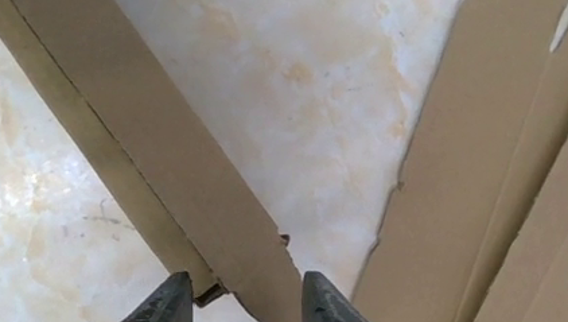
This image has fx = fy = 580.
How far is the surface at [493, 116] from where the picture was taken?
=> 0.322 meters
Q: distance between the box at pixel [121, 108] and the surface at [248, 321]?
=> 0.165 meters
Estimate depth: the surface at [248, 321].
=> 0.291 meters
